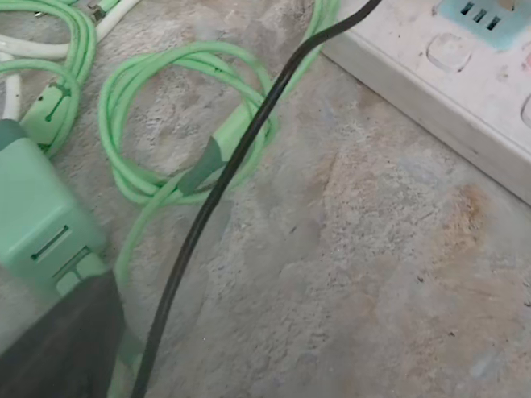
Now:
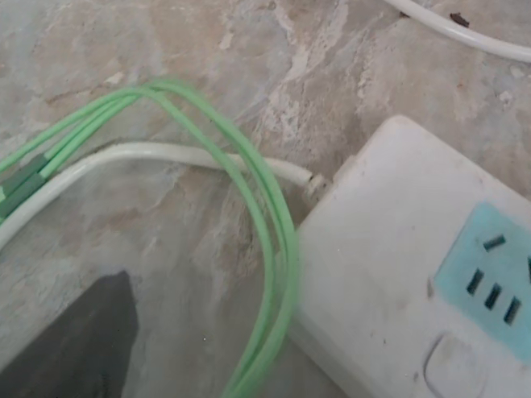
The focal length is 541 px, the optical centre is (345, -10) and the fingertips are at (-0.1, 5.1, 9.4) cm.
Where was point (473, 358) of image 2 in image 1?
[462, 44]
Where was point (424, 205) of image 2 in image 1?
out of view
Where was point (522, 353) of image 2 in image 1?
[498, 44]
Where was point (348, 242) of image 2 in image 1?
out of view
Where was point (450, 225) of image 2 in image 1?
out of view
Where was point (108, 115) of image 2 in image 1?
out of view
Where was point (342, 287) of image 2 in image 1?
[368, 9]
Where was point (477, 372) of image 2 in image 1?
[464, 51]
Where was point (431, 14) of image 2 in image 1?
out of view
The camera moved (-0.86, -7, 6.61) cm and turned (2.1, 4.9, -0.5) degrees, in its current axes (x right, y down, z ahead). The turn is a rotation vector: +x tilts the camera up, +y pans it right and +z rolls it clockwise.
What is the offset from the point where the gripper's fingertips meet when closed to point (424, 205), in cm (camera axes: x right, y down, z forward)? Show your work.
Match in image 1: out of view, so can't triangulate
Estimated depth ~ 18.8 cm
Right of the camera ~ 2.8 cm
Down from the camera ~ 7.0 cm
Offset = (right, down, depth) - fingertips = (2.8, 7.0, 18.8) - (-0.1, 5.1, 9.4) = (2.9, 1.9, 9.4) cm
Would closing now pinch that exact spot? no
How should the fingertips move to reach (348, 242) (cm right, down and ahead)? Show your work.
Match in image 1: out of view, so can't triangulate
Estimated depth ~ 17.8 cm
Right of the camera ~ 0.1 cm
Down from the camera ~ 7.7 cm
Offset = (right, down, depth) - fingertips = (0.1, 7.7, 17.8) - (-0.1, 5.1, 9.4) = (0.2, 2.6, 8.4) cm
Would closing now pinch that exact spot? no
